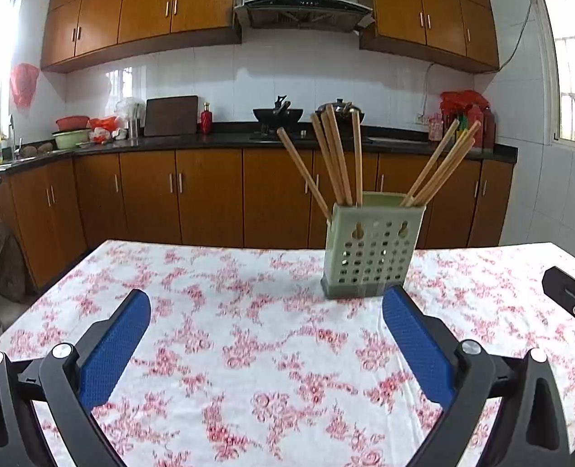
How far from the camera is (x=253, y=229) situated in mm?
1609

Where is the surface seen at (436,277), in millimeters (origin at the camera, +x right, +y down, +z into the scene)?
(269, 84, 452)

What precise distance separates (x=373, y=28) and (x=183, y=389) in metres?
1.99

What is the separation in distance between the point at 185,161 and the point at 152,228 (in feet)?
1.55

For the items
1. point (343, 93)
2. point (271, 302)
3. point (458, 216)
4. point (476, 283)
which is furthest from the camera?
point (343, 93)

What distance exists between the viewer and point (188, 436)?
184mm

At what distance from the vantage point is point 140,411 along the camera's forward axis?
19.6cm

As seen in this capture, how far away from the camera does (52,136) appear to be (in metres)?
1.62

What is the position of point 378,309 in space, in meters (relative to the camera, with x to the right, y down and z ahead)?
(0.131, 0.109, 0.376)

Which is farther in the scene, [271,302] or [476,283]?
[476,283]

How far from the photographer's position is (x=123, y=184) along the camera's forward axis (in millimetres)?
1457

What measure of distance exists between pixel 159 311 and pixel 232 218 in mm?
1258

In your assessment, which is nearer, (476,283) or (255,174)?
(476,283)

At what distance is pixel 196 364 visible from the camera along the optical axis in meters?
0.27

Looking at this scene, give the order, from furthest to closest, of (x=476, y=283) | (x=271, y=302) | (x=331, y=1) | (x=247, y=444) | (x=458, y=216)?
(x=458, y=216), (x=331, y=1), (x=476, y=283), (x=271, y=302), (x=247, y=444)

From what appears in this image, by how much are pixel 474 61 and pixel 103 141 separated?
288.2 cm

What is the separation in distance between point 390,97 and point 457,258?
1.78 meters

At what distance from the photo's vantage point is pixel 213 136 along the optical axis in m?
1.65

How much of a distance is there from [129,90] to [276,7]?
131.5 centimetres

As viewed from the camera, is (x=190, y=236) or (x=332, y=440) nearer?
(x=332, y=440)

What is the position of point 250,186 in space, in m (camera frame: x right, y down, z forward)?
(-0.203, -0.255, 1.510)

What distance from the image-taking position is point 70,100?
5.603 feet

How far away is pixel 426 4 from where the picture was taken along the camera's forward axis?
4.155ft
